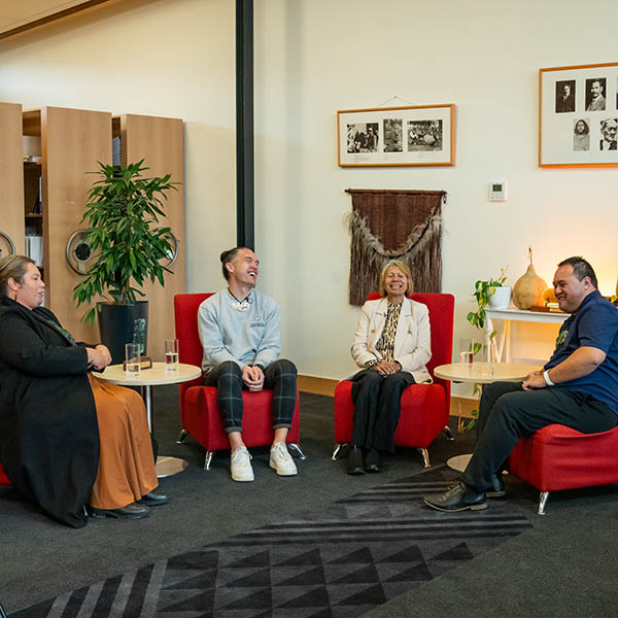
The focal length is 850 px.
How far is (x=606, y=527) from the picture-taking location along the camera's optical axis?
3680mm

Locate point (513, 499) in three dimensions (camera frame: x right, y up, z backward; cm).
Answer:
(97, -90, -405)

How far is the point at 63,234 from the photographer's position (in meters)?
6.48

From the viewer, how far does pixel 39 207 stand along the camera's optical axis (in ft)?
22.6

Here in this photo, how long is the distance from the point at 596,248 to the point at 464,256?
3.01 ft

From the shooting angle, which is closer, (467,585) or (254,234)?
(467,585)

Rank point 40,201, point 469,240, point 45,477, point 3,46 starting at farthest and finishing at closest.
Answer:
point 3,46 → point 40,201 → point 469,240 → point 45,477

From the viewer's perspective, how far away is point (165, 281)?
713 centimetres

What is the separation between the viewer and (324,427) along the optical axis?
18.0 feet

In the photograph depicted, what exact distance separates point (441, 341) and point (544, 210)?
1.19 metres

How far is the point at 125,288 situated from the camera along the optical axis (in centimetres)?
631

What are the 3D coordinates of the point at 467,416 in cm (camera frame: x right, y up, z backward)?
(107, -73, -576)

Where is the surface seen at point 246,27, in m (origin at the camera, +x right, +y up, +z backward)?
(-0.48, 2.16, -6.52)

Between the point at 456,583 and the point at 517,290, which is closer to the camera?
the point at 456,583

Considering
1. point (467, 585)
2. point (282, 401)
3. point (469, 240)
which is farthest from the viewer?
point (469, 240)

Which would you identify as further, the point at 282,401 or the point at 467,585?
the point at 282,401

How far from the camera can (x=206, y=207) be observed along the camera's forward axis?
720 cm

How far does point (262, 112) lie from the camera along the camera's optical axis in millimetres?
6785

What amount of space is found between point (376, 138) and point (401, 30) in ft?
2.50

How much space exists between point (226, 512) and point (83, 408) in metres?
0.79

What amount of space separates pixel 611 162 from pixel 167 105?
388 centimetres

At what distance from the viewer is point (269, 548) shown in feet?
11.3

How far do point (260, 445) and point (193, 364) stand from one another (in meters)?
0.65
